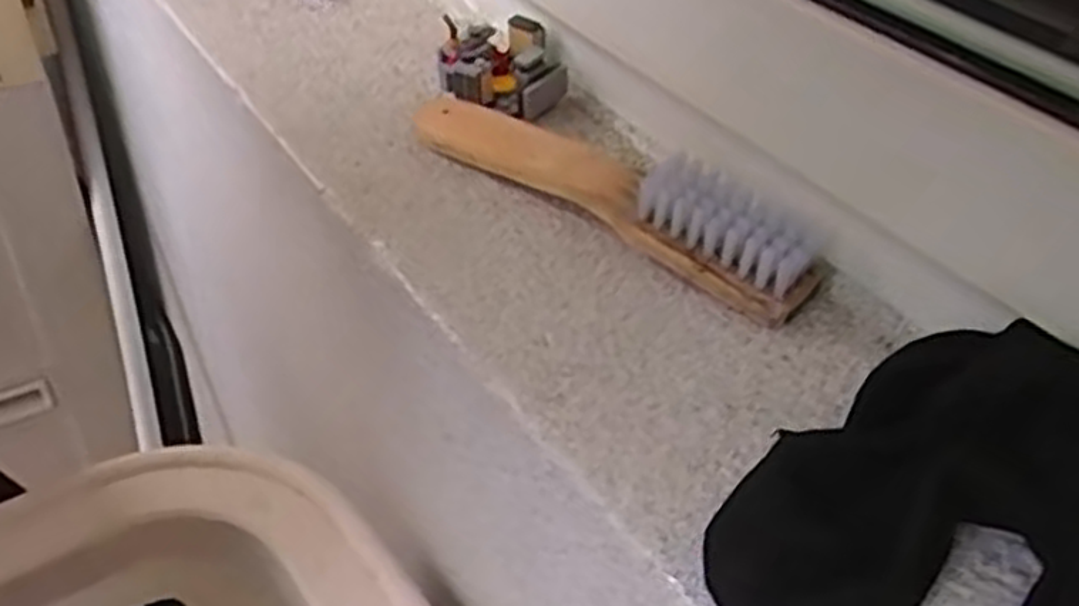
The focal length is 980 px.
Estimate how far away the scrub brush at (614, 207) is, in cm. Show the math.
Edges: (425, 102), (804, 302)
Physical span parallel to the image plane ≈ 18.2 cm
Span in pixels = √((804 − 425)² + (302 − 102)²) = 429 px
Distance = focal length × physical span / span in pixels = 980 × 18.2 / 429 = 41.6 cm
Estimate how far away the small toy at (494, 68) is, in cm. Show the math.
Edges: (437, 67), (565, 67)
Physical span parallel to the image plane ≈ 6.3 cm
Span in pixels = 565 − 437 = 128 px
Distance = focal length × physical span / span in pixels = 980 × 6.3 / 128 = 48.2 cm
